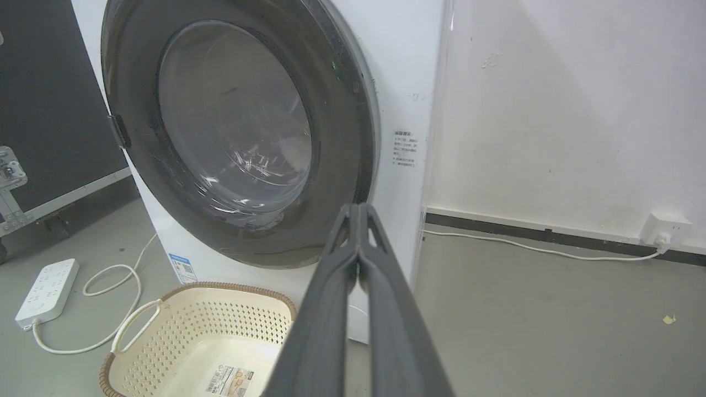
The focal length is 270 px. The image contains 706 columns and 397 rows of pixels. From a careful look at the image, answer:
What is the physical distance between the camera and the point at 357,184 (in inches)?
13.42

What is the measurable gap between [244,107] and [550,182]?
2.819 feet

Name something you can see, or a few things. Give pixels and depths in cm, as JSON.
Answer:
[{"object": "cream perforated basket", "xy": [165, 309], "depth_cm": 54.6}, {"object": "white washing machine", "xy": [396, 100], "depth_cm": 32.2}]

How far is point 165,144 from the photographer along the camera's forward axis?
49.0 cm

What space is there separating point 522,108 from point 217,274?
2.982ft

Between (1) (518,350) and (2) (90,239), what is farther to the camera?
(2) (90,239)

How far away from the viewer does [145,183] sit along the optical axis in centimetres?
52.3

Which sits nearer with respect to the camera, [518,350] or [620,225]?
[518,350]

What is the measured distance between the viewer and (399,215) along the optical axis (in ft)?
1.293

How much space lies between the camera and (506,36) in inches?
26.54

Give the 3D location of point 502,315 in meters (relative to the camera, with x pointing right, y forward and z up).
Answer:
(0.379, 0.664, -0.295)

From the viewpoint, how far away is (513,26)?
65.9 centimetres

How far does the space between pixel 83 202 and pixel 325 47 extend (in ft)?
5.201

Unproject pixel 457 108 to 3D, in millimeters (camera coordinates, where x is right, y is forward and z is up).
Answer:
(314, 789, 260)

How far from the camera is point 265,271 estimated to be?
1.875 feet

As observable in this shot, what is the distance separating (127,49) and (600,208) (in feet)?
3.925

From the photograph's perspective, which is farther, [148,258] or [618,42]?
[148,258]

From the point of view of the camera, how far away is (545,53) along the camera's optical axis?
0.662 meters
